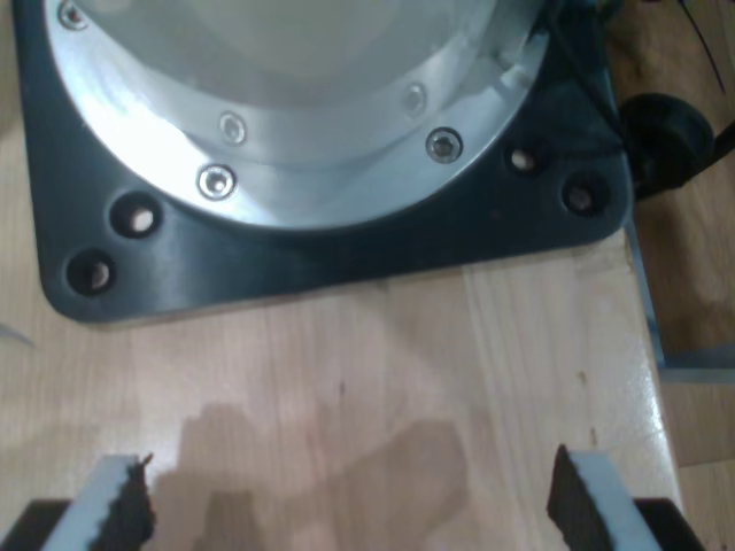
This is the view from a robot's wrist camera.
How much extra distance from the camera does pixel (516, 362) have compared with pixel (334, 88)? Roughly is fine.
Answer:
4 cm
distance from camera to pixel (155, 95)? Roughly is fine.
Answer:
16 cm
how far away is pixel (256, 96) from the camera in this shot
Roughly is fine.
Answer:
14 cm
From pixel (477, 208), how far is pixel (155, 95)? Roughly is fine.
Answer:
8 cm
